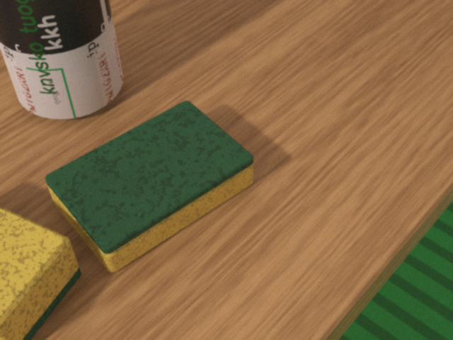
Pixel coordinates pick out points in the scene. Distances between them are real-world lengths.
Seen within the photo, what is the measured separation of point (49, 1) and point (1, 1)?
0.027m

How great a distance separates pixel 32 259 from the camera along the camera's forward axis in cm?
29.4

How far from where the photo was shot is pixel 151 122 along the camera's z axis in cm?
37.1

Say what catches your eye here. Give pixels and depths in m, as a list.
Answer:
- sponge (149, 183): 0.338 m

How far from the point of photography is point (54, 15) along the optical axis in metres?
0.344

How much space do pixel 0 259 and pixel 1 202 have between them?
0.250 feet

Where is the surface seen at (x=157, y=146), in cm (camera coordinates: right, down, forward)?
(-4.1, -1.4, 35.7)

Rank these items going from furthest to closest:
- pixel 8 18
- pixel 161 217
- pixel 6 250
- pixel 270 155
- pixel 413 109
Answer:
pixel 413 109, pixel 270 155, pixel 8 18, pixel 161 217, pixel 6 250

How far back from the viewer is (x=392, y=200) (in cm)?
35.9

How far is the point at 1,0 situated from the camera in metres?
0.337

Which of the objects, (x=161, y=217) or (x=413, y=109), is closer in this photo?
(x=161, y=217)

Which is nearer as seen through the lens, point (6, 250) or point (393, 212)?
point (6, 250)

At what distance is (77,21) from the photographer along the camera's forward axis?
13.95 inches

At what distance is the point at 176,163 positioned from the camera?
34.8 cm

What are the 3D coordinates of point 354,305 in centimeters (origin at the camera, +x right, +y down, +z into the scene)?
(6.7, 7.1, 31.6)

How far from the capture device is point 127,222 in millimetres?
320

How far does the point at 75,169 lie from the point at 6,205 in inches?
2.04

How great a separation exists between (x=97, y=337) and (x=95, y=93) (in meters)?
0.165
